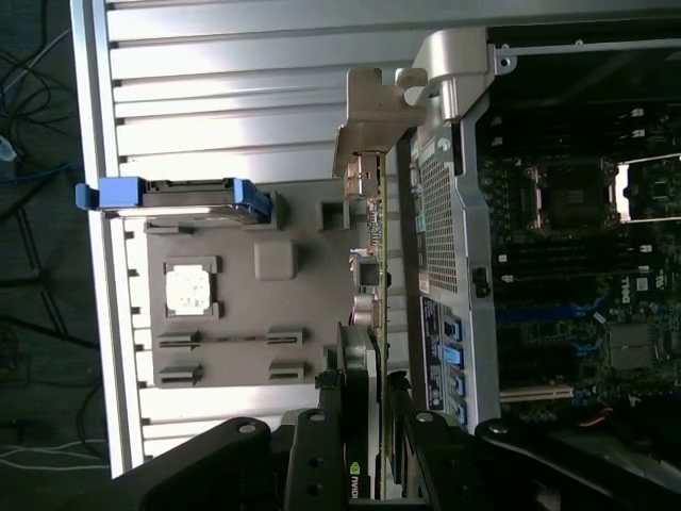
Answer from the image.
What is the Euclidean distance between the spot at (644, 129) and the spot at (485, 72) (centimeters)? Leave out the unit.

26.4

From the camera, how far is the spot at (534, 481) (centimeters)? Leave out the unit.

8.9

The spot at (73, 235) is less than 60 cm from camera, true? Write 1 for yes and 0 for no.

0

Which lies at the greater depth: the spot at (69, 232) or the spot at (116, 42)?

spot at (69, 232)

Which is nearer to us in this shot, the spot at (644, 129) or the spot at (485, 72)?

spot at (485, 72)

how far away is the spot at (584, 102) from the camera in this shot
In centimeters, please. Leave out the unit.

41.9

